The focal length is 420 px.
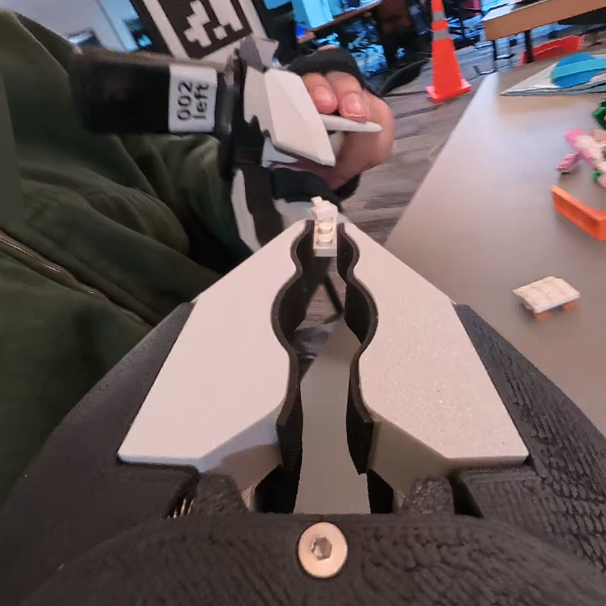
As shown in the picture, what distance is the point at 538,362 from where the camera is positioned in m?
0.21

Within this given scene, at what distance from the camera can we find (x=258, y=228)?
19.2 centimetres

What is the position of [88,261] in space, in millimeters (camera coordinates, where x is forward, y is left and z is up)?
(243, 120, 26)

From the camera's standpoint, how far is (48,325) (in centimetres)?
18.9

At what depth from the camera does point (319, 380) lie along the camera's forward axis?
258 mm

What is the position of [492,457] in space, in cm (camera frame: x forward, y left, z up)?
(6.5, -3.0, -2.3)

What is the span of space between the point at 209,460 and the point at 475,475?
4.0cm

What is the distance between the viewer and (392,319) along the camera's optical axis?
91 millimetres

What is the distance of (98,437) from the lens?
0.237 ft

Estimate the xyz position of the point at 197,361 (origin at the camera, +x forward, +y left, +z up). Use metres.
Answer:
(0.084, 0.020, -0.011)

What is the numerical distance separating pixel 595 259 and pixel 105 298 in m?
0.29

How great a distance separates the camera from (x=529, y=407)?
0.07 metres

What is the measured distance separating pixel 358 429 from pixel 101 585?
0.04 metres

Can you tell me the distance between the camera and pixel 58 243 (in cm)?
23.3

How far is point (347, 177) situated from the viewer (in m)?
0.27
